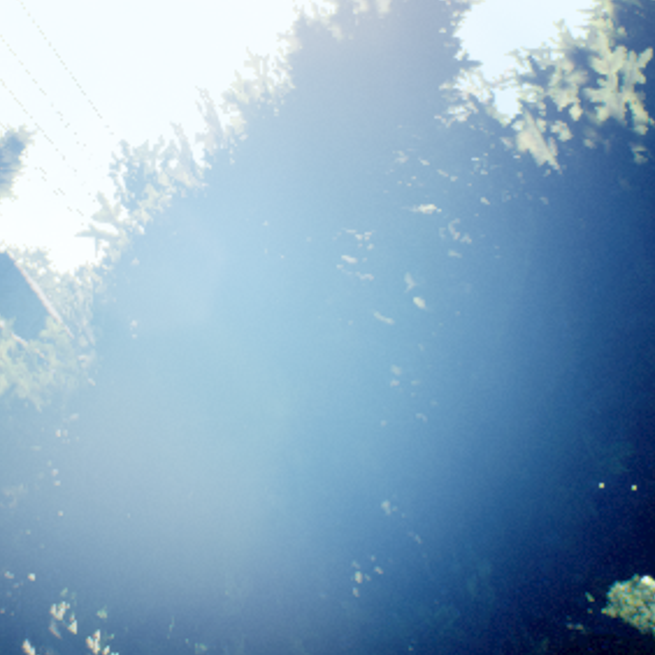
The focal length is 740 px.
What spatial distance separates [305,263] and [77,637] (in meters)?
6.50

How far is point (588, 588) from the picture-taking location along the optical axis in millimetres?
8027

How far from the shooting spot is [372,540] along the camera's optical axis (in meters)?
8.67

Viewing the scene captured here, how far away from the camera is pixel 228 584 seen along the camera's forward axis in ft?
22.9

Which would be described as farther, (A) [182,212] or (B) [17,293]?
(B) [17,293]

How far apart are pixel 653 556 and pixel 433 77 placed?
21.8ft

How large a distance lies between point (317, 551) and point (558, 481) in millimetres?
2408

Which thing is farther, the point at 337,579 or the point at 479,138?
the point at 479,138

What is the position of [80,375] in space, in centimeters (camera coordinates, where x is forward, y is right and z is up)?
(1110, -373, -70)

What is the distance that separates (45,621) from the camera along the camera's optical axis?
8.73 m

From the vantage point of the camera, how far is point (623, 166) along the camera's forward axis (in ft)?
29.2

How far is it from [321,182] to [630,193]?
385cm

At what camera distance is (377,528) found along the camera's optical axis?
28.7 feet

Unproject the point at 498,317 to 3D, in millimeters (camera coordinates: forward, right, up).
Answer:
(7561, 1544, 174)

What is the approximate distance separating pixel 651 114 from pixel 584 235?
2.82 metres

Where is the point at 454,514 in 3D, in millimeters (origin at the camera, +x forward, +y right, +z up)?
(8079, 1125, -1691)

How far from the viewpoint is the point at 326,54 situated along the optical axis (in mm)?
9910

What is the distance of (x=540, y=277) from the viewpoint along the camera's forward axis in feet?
28.4

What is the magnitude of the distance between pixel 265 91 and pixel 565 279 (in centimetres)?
501

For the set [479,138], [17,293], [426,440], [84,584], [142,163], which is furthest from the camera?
[17,293]

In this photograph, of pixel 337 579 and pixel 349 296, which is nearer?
pixel 337 579

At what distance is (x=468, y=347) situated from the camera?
29.1 feet

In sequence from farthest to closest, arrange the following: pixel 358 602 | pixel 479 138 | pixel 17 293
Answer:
pixel 17 293, pixel 479 138, pixel 358 602
